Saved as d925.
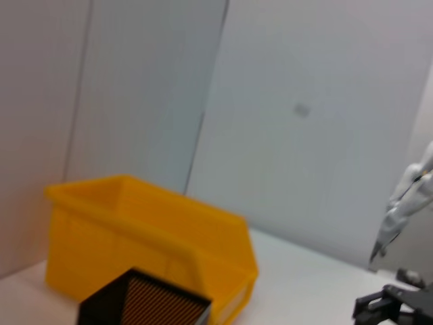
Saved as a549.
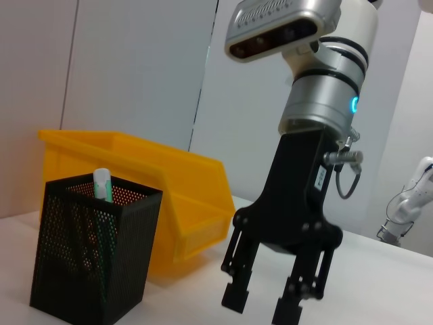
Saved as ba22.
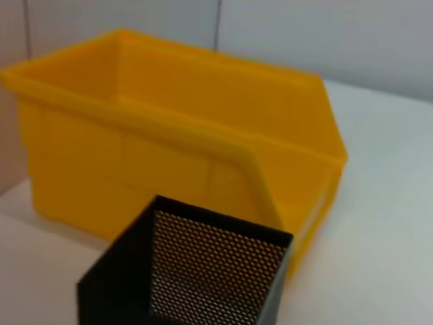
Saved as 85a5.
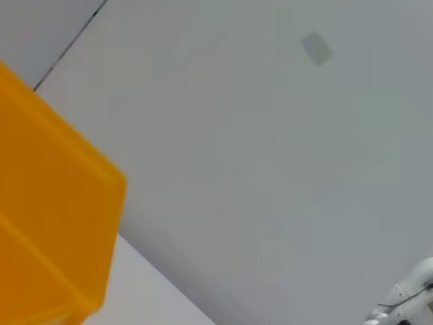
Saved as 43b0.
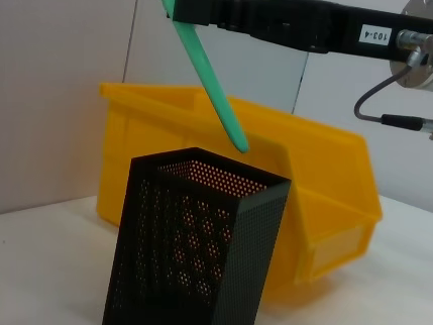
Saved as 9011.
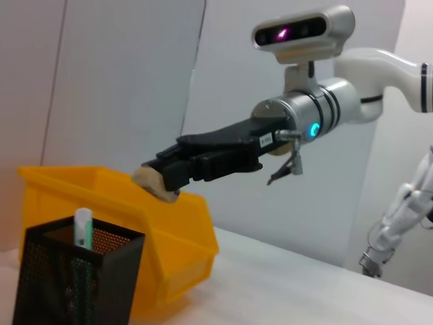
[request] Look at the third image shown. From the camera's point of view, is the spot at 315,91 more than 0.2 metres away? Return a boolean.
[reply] true
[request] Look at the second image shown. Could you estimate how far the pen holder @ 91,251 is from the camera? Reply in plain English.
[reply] I'd say 0.320 metres.
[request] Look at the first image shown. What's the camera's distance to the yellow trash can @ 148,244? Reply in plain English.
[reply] Roughly 0.397 metres from the viewpoint.
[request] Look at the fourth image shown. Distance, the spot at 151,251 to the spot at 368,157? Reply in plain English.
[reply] Roughly 0.231 metres in a straight line.
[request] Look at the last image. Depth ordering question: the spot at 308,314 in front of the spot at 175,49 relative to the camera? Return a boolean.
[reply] true
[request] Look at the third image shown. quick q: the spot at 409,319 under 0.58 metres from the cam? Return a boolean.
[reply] true
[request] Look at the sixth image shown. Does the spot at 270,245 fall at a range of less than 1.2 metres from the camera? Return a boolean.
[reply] true
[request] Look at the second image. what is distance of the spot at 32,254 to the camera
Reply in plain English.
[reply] 0.440 metres from the camera.
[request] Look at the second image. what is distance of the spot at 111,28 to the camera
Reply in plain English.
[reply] Roughly 0.607 metres from the viewpoint.
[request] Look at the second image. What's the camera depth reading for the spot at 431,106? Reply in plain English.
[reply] 2.284 metres, roughly.
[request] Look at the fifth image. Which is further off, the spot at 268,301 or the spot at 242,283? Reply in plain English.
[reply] That would be the spot at 268,301.
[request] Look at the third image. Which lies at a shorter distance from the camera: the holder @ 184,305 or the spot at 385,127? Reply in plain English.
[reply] The holder @ 184,305 is closer.
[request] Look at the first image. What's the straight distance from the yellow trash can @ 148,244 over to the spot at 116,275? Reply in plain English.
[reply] My estimate is 0.057 metres.
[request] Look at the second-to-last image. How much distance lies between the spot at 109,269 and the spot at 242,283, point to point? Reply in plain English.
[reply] That's roughly 0.135 metres.
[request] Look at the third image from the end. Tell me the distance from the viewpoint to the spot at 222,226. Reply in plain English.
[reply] The camera is 0.779 metres from the spot at 222,226.
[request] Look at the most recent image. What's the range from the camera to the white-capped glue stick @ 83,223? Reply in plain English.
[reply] The camera is 0.370 metres from the white-capped glue stick @ 83,223.
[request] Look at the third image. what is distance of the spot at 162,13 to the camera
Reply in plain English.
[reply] Roughly 0.618 metres from the viewpoint.
